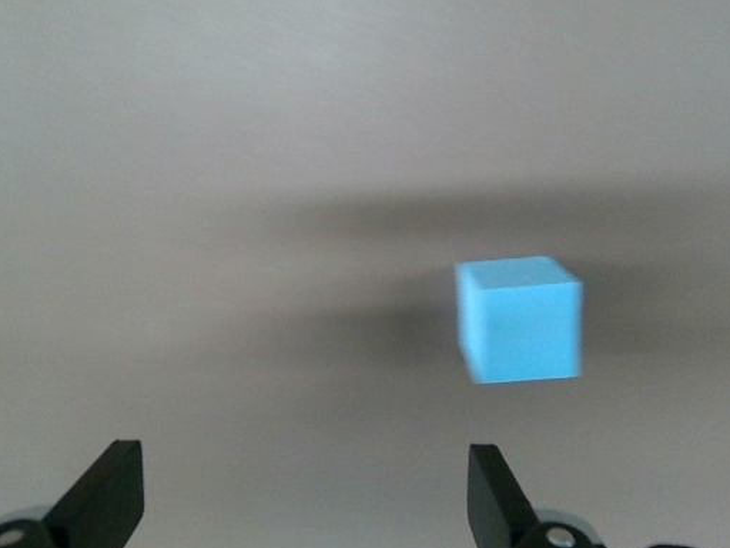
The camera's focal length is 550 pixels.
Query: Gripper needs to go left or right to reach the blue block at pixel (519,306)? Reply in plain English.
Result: With respect to the fingers, the blue block at pixel (519,306) is located on the right.
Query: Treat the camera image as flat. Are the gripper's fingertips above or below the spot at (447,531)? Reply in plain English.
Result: The gripper's fingertips appear above the spot at (447,531) in the camera image.
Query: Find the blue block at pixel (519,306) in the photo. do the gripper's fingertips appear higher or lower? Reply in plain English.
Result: In the photo, the gripper's fingertips appear lower than the blue block at pixel (519,306).
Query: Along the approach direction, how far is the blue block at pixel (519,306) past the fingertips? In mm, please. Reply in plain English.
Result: The forward distance from the fingertips along the gripper's pointing direction to the blue block at pixel (519,306) is 165 millimeters.
